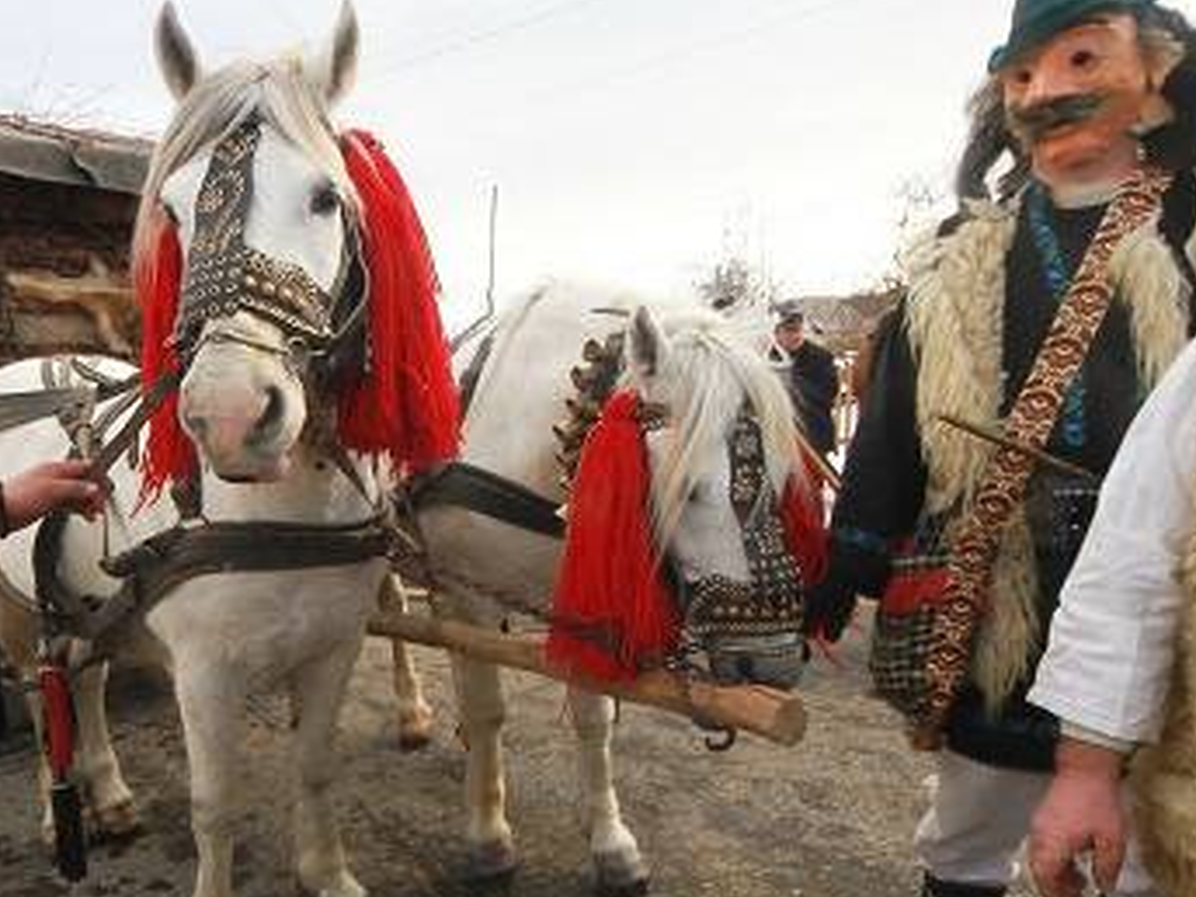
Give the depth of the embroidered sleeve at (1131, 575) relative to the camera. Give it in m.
1.308 metres
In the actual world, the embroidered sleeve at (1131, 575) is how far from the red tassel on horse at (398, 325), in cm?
108.9 centimetres
